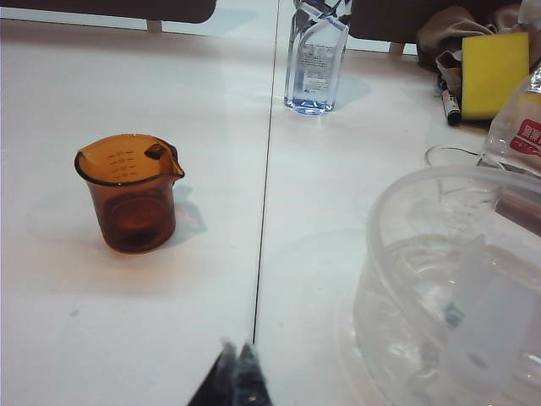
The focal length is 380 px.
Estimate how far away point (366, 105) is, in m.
0.483
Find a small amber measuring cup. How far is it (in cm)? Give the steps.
Pixel: (130, 171)
Endpoints: (116, 135), (160, 243)
Apparent size = sqrt((160 - 116)^2 + (243 - 135)^2) = 117 px
Actual size ≈ 7.9 cm
Distance = focal length * actual size / apparent size = 380 * 7.9 / 117 = 25.7 cm
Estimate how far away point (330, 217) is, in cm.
30.8
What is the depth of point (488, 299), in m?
0.156
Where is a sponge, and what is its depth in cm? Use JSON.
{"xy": [494, 59], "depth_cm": 44.3}
